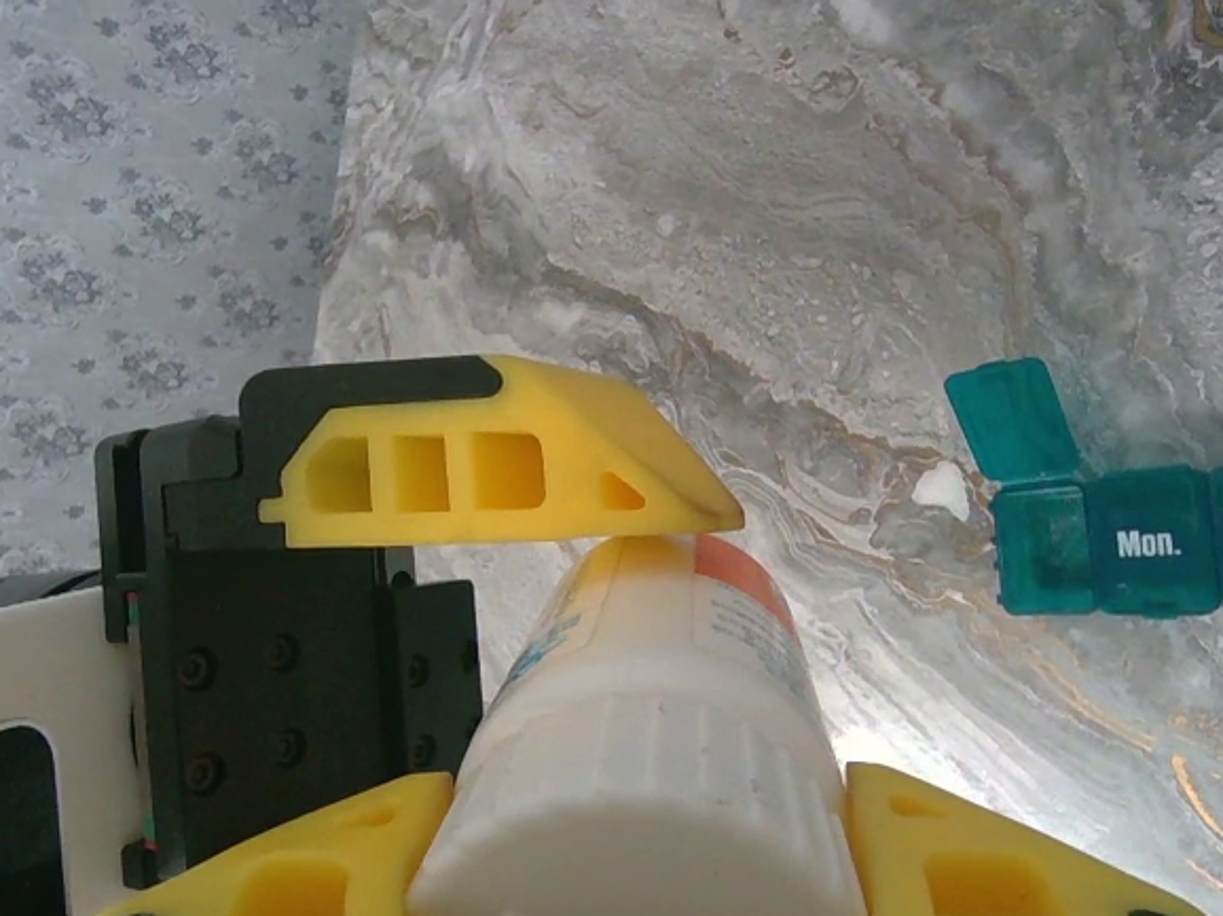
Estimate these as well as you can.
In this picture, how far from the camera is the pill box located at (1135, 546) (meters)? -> 0.223
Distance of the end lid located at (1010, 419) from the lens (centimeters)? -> 23.2
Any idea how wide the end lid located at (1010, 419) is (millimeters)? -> 27
